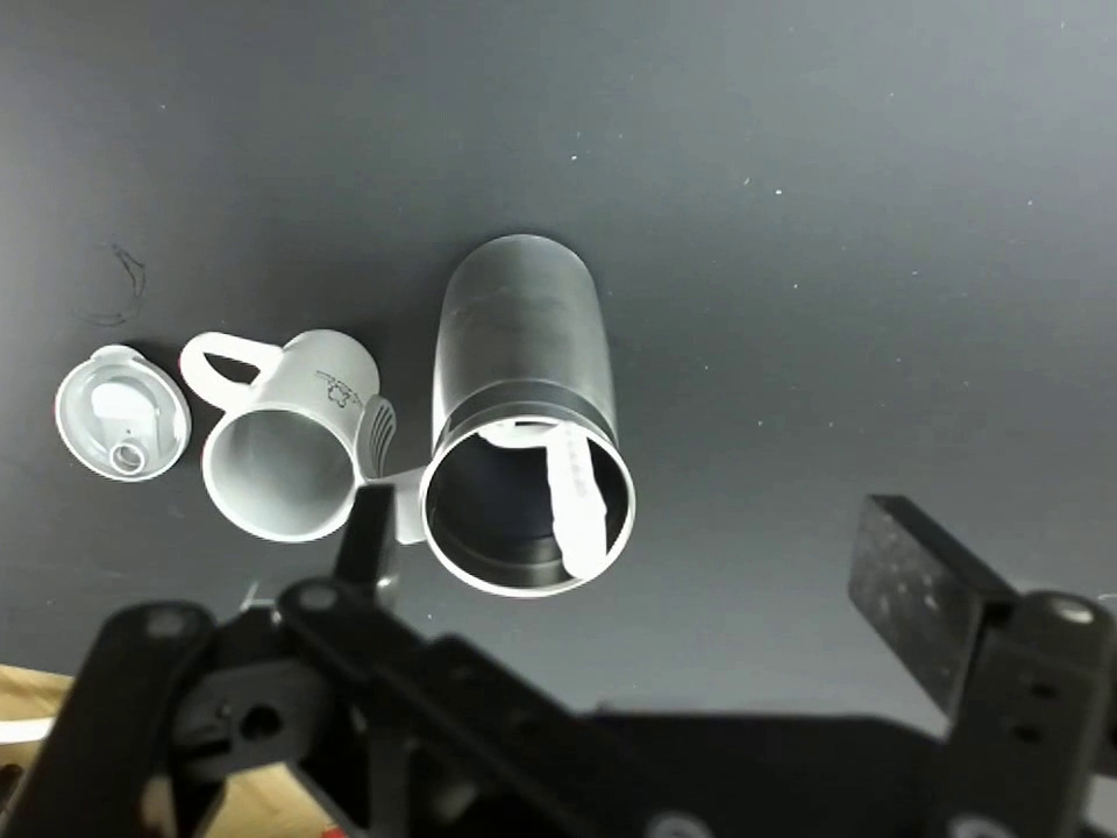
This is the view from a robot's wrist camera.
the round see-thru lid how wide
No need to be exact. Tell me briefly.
87 millimeters or so.
